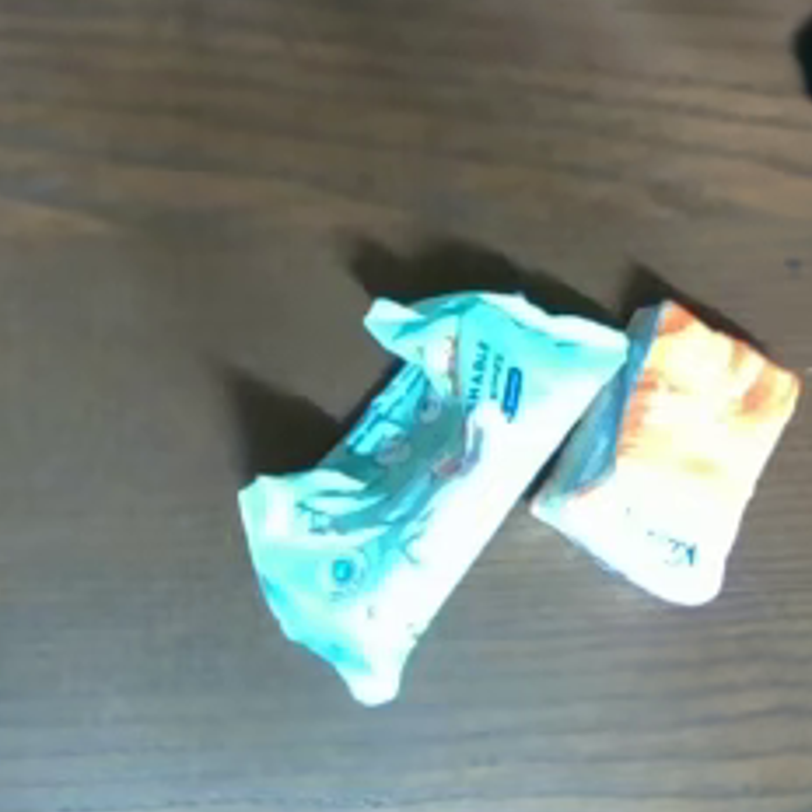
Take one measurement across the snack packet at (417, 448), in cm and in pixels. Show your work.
Actual size ≈ 10.8 cm
Edges: (290, 635), (521, 297)
Size in the image = √((521 − 290)² + (635 − 297)²) = 409 px
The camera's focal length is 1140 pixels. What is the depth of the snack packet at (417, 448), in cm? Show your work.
Distance from the camera = focal length × actual size ÷ size in the image = 1140 × 10.8 ÷ 409 = 30.1 cm
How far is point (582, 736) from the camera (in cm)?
32.9
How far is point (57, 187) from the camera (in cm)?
33.7
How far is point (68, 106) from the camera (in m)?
0.344
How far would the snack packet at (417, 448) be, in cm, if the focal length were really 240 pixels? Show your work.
Distance from the camera = focal length × actual size ÷ size in the image = 240 × 10.8 ÷ 409 = 6.3 cm
